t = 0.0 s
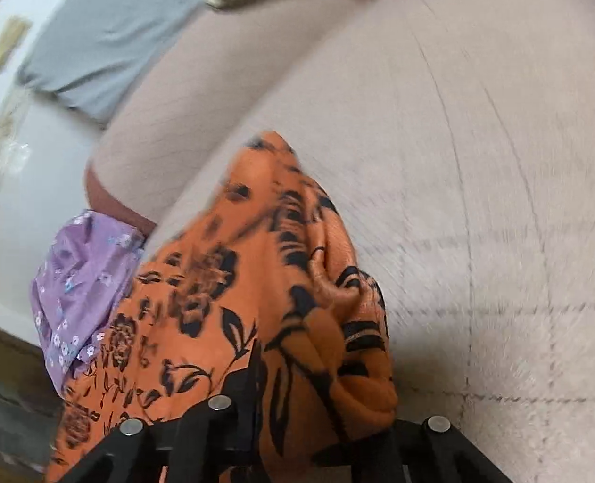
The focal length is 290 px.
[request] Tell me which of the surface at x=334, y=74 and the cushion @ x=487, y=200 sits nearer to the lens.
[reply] The cushion @ x=487, y=200
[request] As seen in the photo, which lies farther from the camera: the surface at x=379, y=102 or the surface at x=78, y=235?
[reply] The surface at x=78, y=235
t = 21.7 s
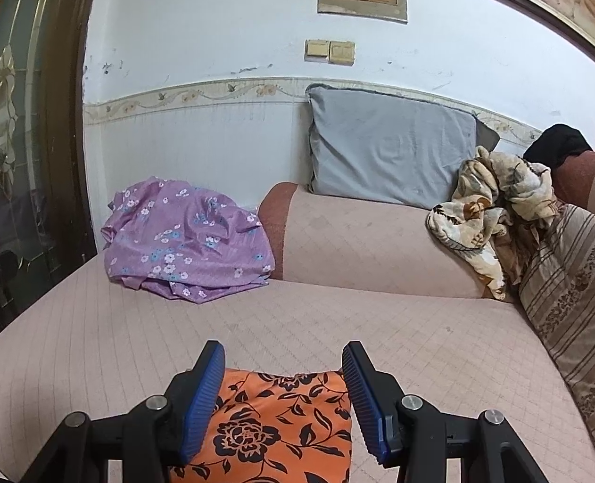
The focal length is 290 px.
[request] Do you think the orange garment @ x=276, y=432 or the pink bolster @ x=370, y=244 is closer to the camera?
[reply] The orange garment
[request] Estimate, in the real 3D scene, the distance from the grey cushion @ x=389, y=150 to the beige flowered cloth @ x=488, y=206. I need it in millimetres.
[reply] 351 mm
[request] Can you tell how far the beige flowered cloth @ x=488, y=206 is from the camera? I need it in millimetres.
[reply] 729 mm
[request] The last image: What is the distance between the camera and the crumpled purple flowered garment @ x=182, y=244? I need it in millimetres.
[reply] 710 mm
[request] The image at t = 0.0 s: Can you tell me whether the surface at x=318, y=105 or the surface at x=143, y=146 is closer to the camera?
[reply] The surface at x=318, y=105
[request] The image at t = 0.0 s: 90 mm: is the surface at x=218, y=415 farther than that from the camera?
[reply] No
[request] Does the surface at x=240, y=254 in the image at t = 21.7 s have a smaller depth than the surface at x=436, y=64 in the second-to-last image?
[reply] No
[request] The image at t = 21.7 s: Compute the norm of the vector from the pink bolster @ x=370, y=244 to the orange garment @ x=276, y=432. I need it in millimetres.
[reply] 569 mm
